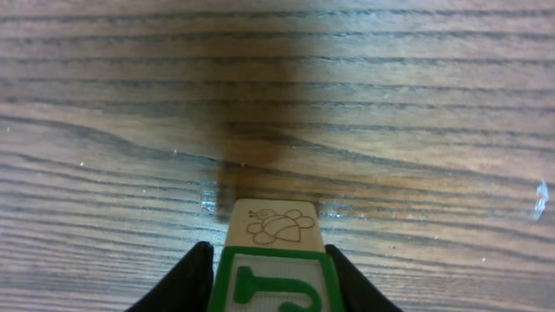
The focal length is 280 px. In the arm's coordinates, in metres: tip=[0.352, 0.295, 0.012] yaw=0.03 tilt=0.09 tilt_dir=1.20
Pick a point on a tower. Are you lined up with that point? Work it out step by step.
Tower: pixel (277, 223)
Going straight down, the gripper lands at: (273, 228)
Gap right in the image ≈ 0.000 m
Gap up in the image ≈ 0.013 m
Image right, in the arm's axes = (cos(yaw), sin(yaw)) = (cos(0.03), sin(0.03)) = (1.000, 0.030)
Image up, in the arm's axes = (-sin(yaw), cos(yaw)) = (-0.030, 1.000)
Move = gap right × image right + gap up × image up = 0.000 × (1.000, 0.030) + 0.013 × (-0.030, 1.000) = (0.000, 0.013) m
Goal = tip + move = (0.352, 0.295) + (0.000, 0.013) = (0.352, 0.308) m
Length of the move = √(0.000² + 0.013²) = 0.013 m
Lined up (within 0.02 m)? 0.013 < 0.02, so yes
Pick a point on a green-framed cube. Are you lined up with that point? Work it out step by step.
Green-framed cube: pixel (273, 290)
Going straight down, the gripper lands at: (273, 228)
Gap right in the image ≈ -0.002 m
Gap up in the image ≈ 0.012 m (measured in the arm's xy plane; from this camera angle, the point appears below the landing spot)
Image right, in the arm's axes = (cos(yaw), sin(yaw)) = (cos(0.03), sin(0.03)) = (1.000, 0.030)
Image up, in the arm's axes = (-sin(yaw), cos(yaw)) = (-0.030, 1.000)
Move = gap right × image right + gap up × image up = -0.002 × (1.000, 0.030) + 0.012 × (-0.030, 1.000) = (-0.002, 0.012) m
Goal = tip + move = (0.352, 0.295) + (-0.002, 0.012) = (0.350, 0.307) m
Length of the move = √((-0.002)² + 0.012²) = 0.012 m
Lined up (within 0.02 m)? 0.012 < 0.02, so yes
